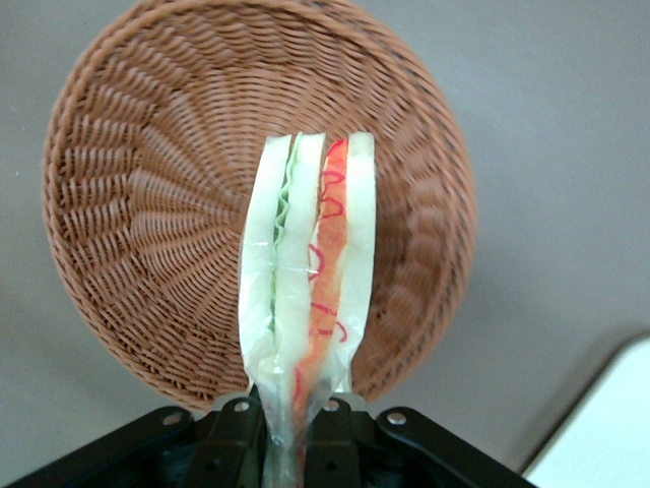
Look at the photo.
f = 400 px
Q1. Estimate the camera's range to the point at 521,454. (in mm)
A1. 321 mm

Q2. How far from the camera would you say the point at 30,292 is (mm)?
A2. 361 mm

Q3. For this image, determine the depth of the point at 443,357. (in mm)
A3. 312 mm

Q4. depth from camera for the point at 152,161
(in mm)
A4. 299 mm

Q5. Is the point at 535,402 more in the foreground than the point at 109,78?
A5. no

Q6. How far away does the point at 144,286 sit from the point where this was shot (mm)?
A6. 321 mm

